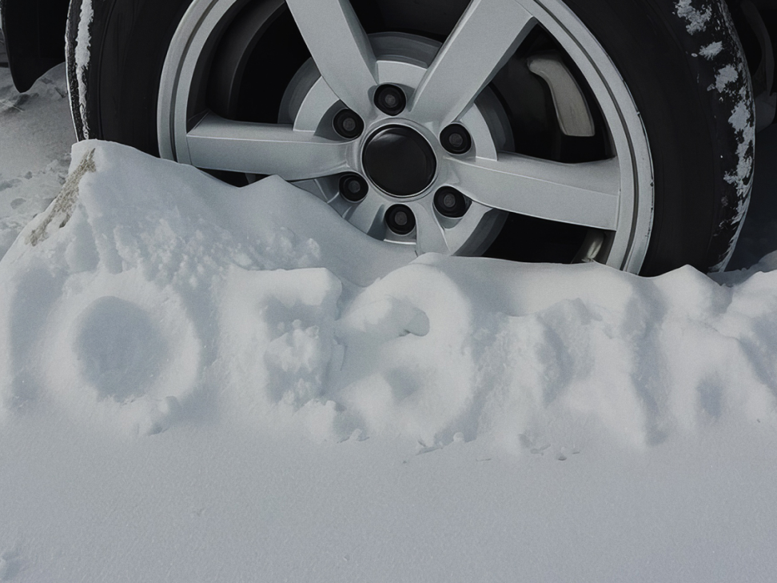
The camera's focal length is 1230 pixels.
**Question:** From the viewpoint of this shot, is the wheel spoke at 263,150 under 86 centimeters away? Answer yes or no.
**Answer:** No

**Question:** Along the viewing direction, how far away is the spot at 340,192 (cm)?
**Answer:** 117

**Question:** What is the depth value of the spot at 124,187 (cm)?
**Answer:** 112

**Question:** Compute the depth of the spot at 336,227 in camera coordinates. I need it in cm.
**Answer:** 115

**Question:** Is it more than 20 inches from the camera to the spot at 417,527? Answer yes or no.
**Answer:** Yes

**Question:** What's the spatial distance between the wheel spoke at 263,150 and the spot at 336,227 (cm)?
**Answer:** 10

